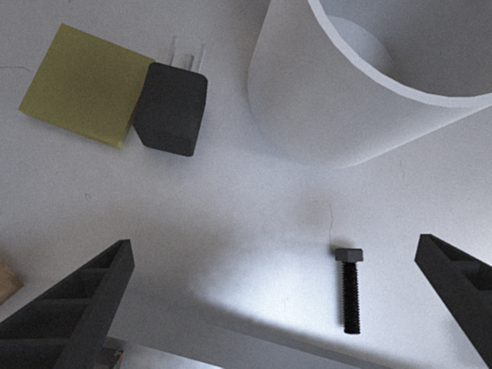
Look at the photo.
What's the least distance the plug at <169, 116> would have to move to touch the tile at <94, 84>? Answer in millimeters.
5 millimetres
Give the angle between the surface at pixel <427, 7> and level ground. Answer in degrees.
90 degrees
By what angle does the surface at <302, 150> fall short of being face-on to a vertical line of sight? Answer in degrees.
90 degrees
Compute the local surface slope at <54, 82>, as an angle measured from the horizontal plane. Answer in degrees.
0 degrees
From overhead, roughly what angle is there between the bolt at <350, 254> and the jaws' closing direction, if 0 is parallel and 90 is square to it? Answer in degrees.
88 degrees
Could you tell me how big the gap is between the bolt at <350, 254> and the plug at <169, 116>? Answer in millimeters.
81 millimetres
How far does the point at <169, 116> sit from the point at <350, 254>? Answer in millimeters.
101 millimetres
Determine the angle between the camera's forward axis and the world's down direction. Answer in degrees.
12 degrees
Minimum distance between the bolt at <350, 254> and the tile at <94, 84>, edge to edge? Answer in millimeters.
112 millimetres
